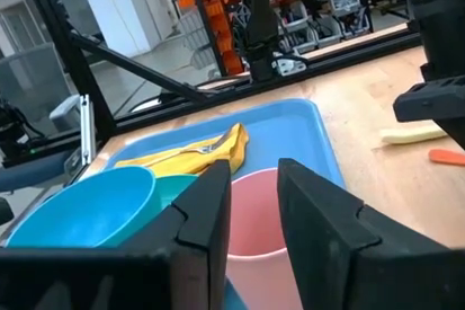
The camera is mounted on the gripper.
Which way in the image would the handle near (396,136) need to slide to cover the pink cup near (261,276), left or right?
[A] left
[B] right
A
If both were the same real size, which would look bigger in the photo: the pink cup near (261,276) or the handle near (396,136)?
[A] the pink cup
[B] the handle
A
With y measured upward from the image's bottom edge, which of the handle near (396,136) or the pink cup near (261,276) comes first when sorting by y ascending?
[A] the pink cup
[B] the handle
A
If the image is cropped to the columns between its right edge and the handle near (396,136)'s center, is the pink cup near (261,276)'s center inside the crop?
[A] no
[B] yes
A
